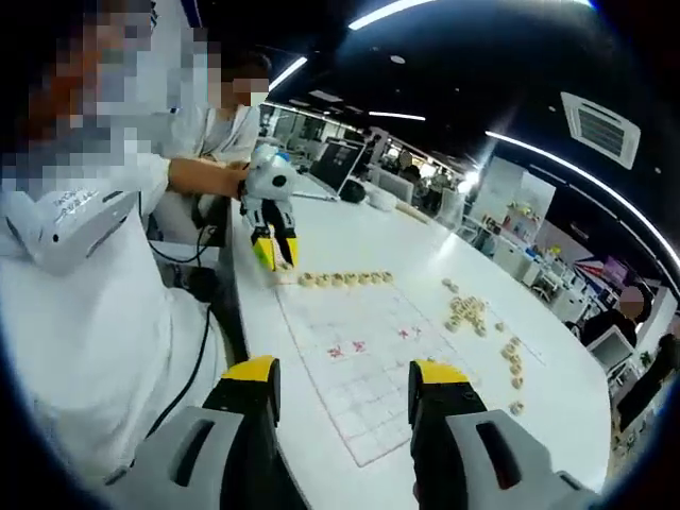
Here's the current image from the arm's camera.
What distance separates the spot at [304, 393] from the camera?
0.20 meters

Would you say the spot at [459, 207] is behind the spot at [262, 234], depth-wise, from the camera's view?
yep

How far away does the spot at [403, 323] sit from the point where this was shot?
0.36 meters

Which is further into the scene, the spot at [426, 395] or the spot at [473, 369]?
the spot at [473, 369]

Not the pixel distance, the real one: how far is the spot at [447, 386] from the spot at [403, 323]?
0.29 meters

What's the range from the camera to the spot at [447, 386]?
0.08 meters

Please estimate how far the spot at [262, 234] lies from the spot at [304, 393].
0.22 meters

